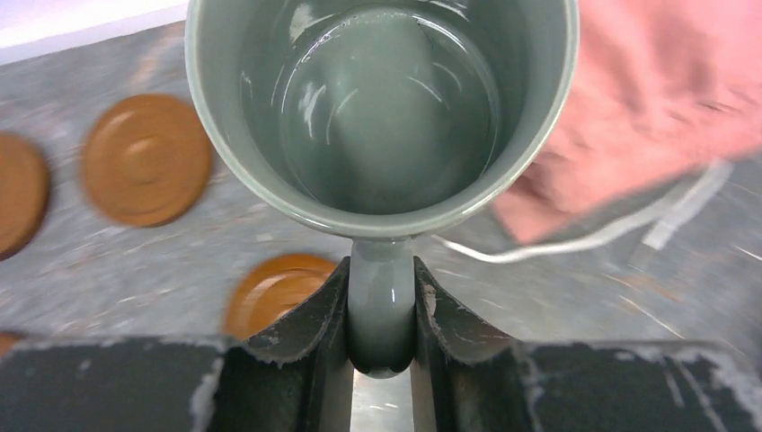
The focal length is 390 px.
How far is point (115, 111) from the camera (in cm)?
31.3
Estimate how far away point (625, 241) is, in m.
0.278
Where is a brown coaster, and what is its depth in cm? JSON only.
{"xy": [146, 152], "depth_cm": 30.9}
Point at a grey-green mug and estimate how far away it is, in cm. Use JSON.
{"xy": [379, 103], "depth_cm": 13.1}
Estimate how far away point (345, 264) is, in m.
0.132
